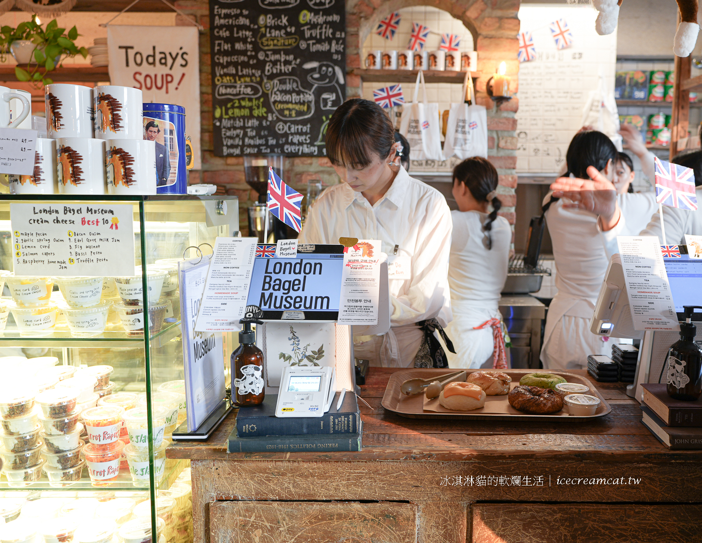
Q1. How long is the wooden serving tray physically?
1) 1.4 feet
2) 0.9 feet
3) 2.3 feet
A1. 1)

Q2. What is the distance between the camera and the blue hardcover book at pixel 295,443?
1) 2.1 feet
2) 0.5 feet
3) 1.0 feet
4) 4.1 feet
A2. 4)

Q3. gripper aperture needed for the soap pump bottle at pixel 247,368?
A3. 0.2 feet

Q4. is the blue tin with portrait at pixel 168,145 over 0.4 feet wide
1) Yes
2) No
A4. 2)

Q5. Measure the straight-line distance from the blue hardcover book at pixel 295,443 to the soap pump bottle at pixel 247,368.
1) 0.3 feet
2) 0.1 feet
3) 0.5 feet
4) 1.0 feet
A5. 3)

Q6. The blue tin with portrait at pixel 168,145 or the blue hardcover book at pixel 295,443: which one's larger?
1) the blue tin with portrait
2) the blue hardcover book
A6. 2)

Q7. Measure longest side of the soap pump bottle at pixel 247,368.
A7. 0.5 feet

